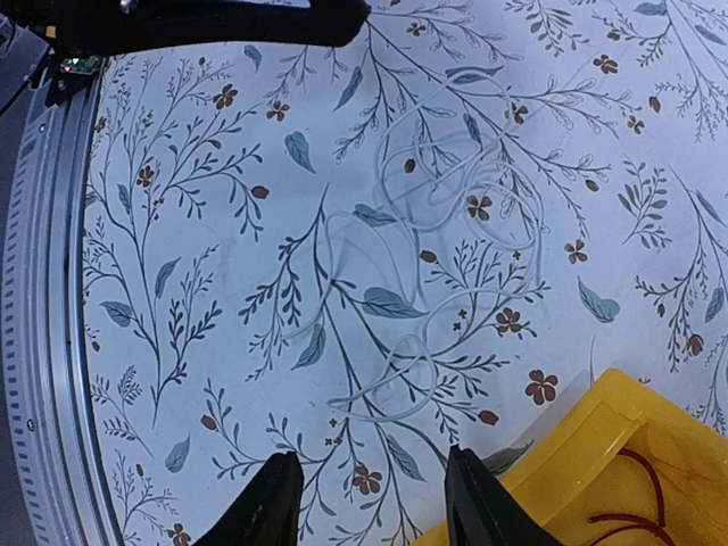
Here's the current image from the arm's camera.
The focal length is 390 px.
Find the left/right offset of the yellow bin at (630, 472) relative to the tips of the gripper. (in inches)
right by 5.1
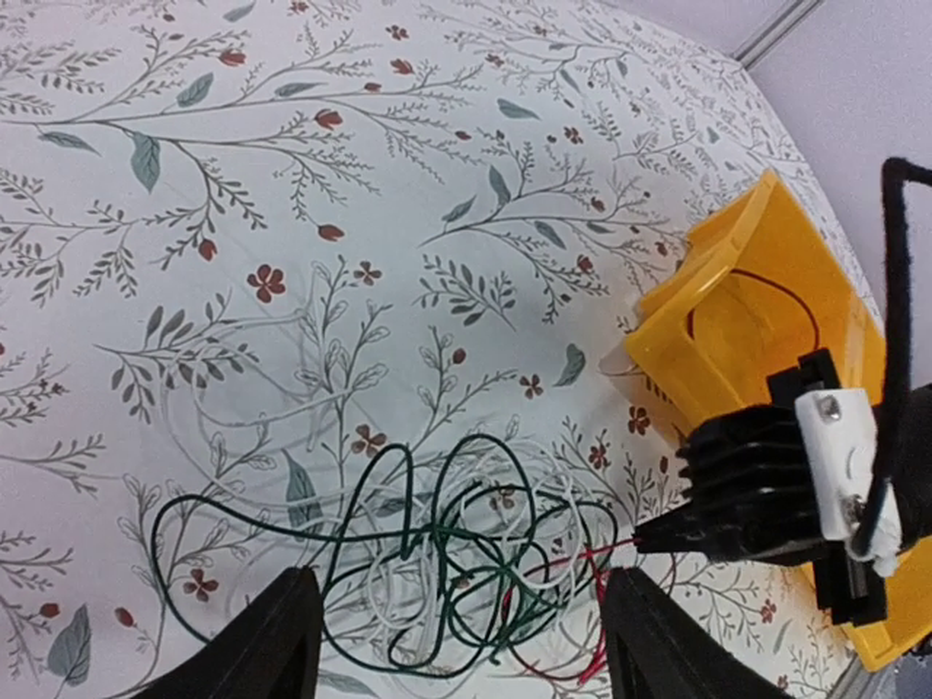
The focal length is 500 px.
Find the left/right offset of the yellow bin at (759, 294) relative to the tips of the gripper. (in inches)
right by 8.9
